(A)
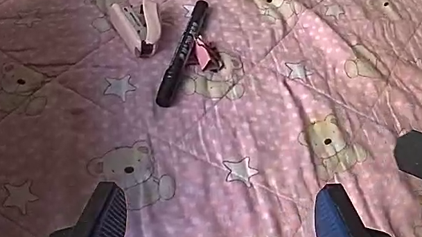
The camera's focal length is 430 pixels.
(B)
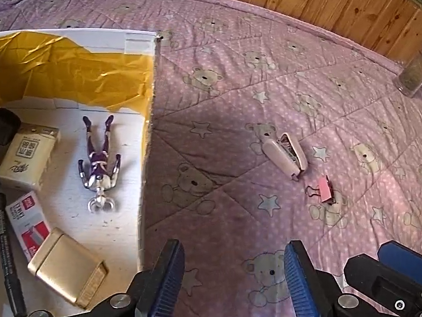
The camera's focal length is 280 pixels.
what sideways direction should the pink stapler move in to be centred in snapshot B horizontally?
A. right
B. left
B. left
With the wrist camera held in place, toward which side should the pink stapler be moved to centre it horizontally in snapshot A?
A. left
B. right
B. right
